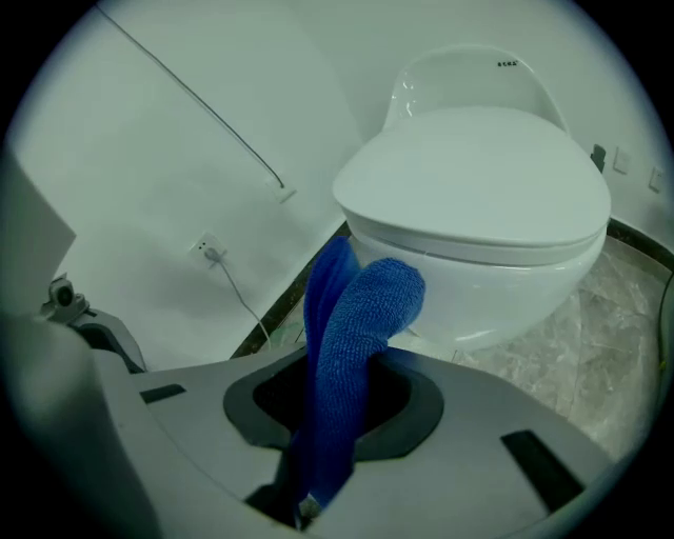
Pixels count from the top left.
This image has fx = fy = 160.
- Find the distance between the point at <339, 270> and the camera.
- Close to 10.9 centimetres.
- Find the distance between the point at <273, 165> and the camera.
- Close to 50.1 centimetres.
- Find the distance between the point at <275, 341> and the camera.
- Close to 58.9 centimetres.
- Find the distance between the point at <265, 215> and the camera.
- Close to 52.9 centimetres.
- Find the distance between the point at <325, 192> and the camera.
- Close to 69.0 centimetres.
